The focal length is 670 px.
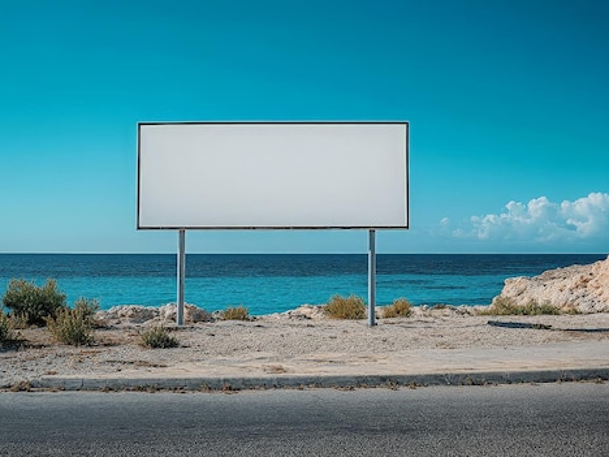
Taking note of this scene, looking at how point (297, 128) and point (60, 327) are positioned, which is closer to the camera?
point (60, 327)

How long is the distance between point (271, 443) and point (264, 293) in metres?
47.9

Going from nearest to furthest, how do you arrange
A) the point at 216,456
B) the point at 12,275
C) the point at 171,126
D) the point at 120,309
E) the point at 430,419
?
the point at 216,456, the point at 430,419, the point at 171,126, the point at 120,309, the point at 12,275

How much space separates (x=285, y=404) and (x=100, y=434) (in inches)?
89.6

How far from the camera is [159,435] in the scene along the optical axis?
6.45 metres

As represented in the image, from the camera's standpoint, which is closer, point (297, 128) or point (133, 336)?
point (133, 336)

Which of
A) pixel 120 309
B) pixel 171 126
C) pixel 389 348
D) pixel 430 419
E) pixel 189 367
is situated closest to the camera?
pixel 430 419

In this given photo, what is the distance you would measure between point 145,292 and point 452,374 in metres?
47.6

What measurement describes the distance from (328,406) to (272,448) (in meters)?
1.81

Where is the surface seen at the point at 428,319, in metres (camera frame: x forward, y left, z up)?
(17.22, -3.14, -2.31)

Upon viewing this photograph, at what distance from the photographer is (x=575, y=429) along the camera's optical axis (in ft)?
22.5

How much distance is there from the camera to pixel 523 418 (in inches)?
286

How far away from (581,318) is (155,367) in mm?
11239

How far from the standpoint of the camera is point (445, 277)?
7874 cm

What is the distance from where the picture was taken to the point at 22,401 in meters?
7.87

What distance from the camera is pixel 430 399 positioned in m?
8.25

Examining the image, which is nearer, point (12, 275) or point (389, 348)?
point (389, 348)

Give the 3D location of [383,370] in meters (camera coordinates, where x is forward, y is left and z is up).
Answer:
(9.58, -1.11, -2.01)

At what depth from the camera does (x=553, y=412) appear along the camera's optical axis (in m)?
7.57

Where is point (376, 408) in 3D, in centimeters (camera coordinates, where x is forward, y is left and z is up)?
(771, -82, -204)

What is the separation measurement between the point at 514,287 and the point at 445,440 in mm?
34275

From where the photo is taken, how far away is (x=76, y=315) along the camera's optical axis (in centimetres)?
1356

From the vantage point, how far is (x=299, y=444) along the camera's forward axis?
6223 mm
